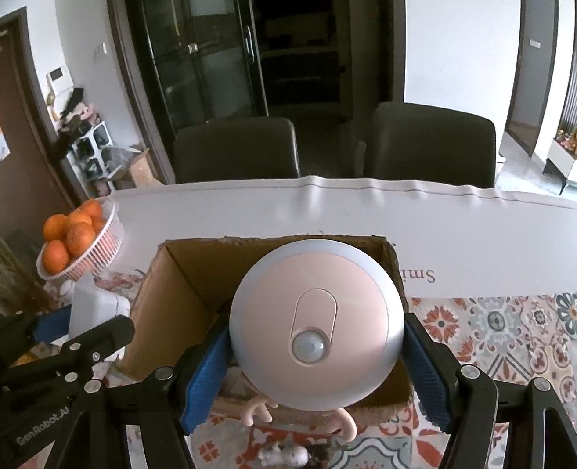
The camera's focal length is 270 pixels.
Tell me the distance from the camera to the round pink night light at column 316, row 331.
9.0 cm
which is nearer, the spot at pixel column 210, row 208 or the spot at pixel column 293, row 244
The spot at pixel column 293, row 244
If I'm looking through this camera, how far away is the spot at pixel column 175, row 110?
150.4 cm
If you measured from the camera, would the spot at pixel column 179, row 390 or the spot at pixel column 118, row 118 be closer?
The spot at pixel column 179, row 390
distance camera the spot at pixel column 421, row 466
18.3 cm
